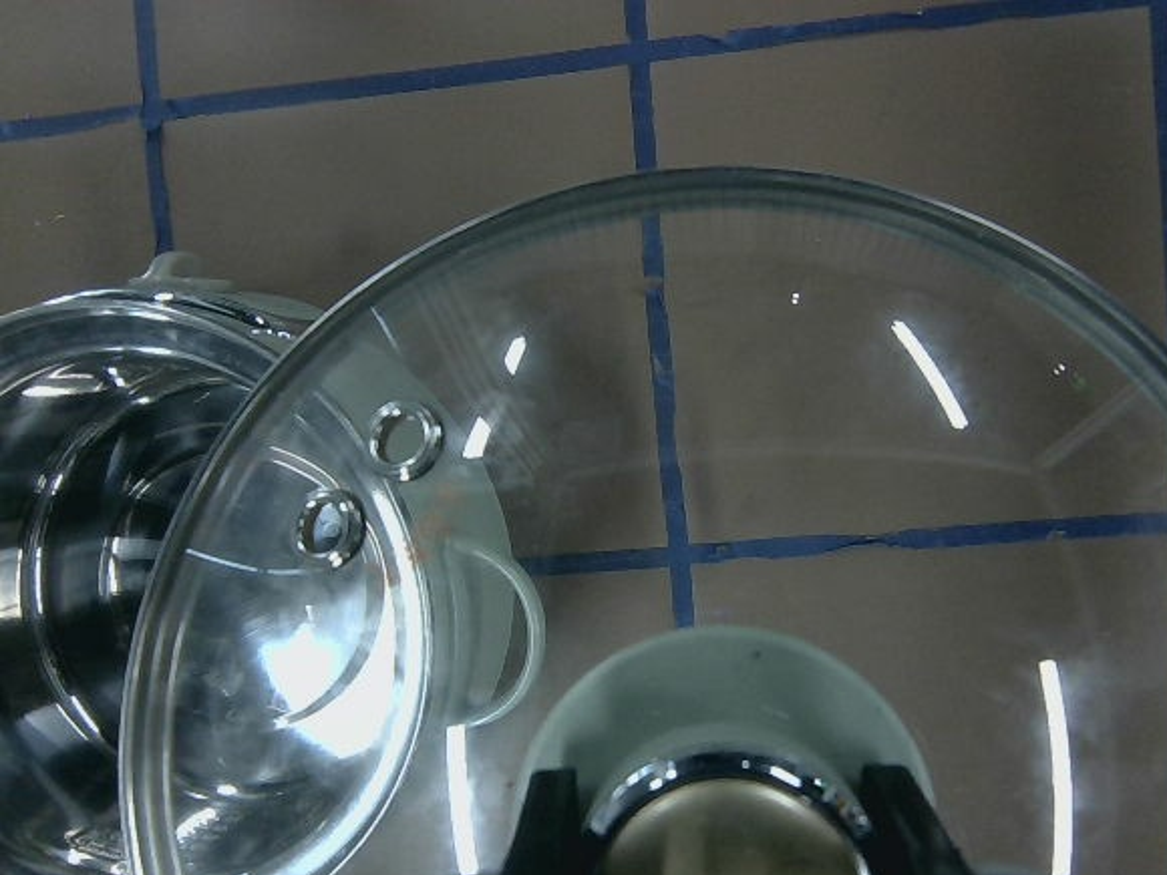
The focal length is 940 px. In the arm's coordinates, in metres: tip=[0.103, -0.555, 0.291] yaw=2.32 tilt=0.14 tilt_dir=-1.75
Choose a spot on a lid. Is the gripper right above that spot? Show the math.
Lid: pixel (807, 421)
Where the gripper would land: (716, 819)
Gap right in the picture ~ 0.039 m
Gap up in the picture ~ 0.085 m
Picture right, in the arm's axes = (cos(yaw), sin(yaw)) = (cos(2.32), sin(2.32)) = (-0.681, 0.732)
Picture up, in the arm's axes = (-sin(yaw), cos(yaw)) = (-0.732, -0.681)
Move = gap right * picture right + gap up * picture up = 0.039 * (-0.681, 0.732) + 0.085 * (-0.732, -0.681) = (-0.089, -0.029) m
Goal = tip + move = (0.103, -0.555) + (-0.089, -0.029) = (0.014, -0.584) m
Distance to move = sqrt((-0.089)**2 + (-0.029)**2) = 0.094 m
Lined up (within 0.02 m)? 0.094 >= 0.02, so no
